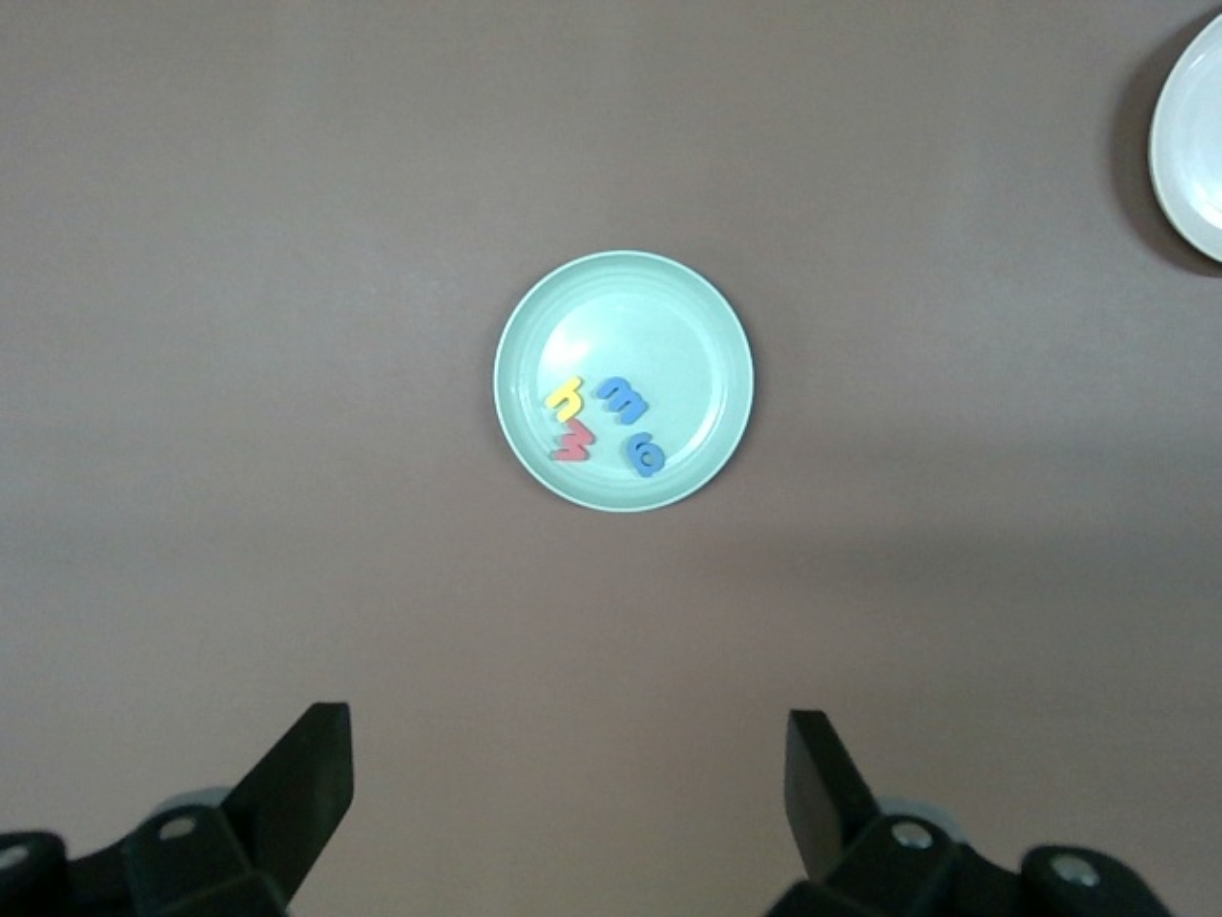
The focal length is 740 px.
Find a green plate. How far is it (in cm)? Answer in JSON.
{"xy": [631, 323], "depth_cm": 58.3}
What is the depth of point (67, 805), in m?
0.659
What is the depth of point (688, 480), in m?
0.580
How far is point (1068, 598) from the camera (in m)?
0.604
